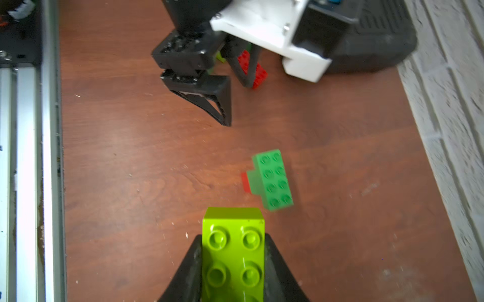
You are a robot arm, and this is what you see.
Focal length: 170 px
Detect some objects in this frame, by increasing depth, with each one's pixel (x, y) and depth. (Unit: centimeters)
1. green toy block: [268, 180]; 20.2 cm
2. red toy block: [245, 183]; 29.0 cm
3. black plastic case: [384, 34]; 31.9 cm

